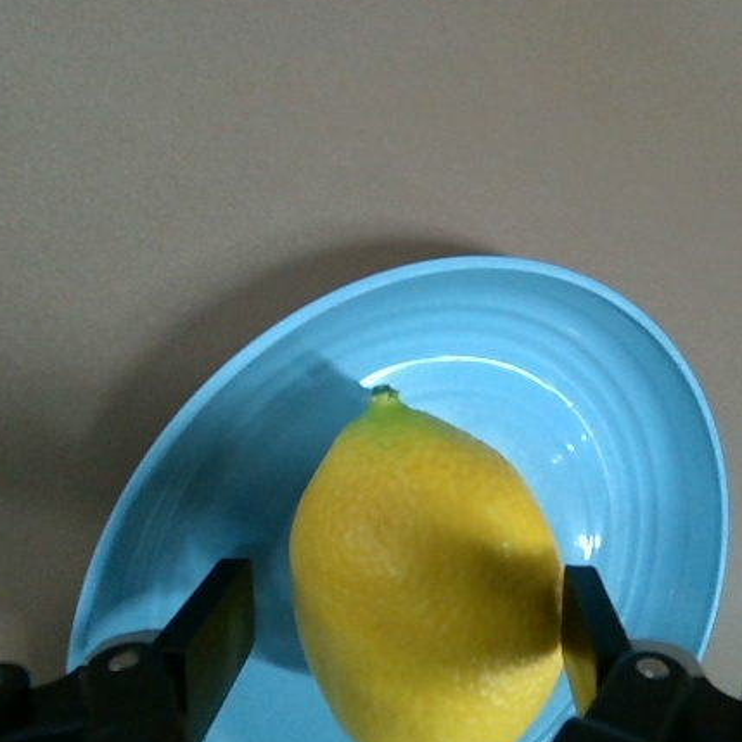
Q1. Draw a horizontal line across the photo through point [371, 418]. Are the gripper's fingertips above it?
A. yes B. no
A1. B

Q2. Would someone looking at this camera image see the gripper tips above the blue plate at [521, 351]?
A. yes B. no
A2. B

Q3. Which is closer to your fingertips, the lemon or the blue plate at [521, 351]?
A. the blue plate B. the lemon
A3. B

